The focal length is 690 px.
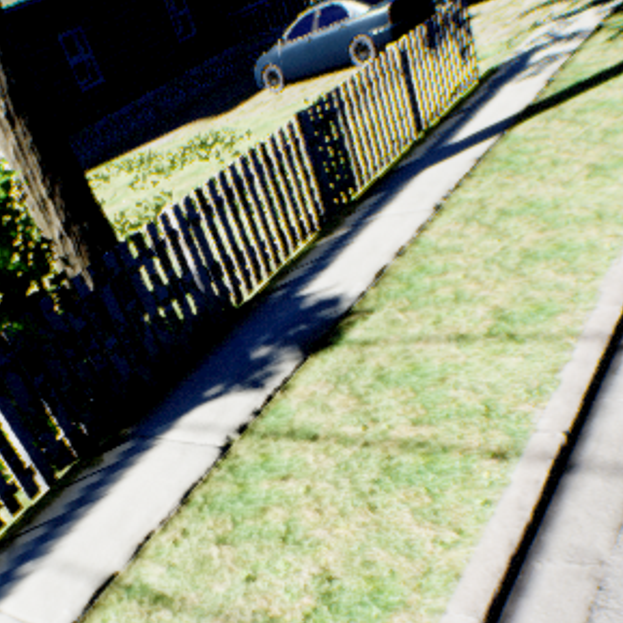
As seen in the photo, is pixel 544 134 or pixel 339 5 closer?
pixel 544 134

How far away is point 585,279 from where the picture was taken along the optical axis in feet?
17.7

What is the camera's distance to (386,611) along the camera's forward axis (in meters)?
3.12

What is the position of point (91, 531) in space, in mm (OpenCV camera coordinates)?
(-1491, 1490, 4353)

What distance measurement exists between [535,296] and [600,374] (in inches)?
41.3

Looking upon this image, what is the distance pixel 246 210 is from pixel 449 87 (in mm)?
5445

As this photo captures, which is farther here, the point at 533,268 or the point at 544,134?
the point at 544,134

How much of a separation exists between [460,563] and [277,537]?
3.39 ft

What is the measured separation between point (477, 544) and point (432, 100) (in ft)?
28.9

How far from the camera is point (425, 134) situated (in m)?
10.4

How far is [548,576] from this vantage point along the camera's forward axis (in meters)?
3.23

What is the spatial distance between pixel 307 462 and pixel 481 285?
2271 mm

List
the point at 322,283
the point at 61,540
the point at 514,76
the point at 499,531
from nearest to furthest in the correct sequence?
the point at 499,531 < the point at 61,540 < the point at 322,283 < the point at 514,76

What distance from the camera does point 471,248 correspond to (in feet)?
21.4

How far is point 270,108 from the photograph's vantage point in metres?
18.4

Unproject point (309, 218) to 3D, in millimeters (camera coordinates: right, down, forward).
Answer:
(-82, -1007, 8383)

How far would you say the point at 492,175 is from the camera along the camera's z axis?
26.4ft

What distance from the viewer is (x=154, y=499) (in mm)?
4487

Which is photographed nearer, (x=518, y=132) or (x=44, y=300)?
(x=44, y=300)

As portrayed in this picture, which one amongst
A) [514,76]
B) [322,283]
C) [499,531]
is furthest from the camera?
[514,76]

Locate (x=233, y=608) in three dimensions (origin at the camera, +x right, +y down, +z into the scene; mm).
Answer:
(-397, 1548, 3371)

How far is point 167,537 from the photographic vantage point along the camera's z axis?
13.3ft

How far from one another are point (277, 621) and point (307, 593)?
0.22 metres
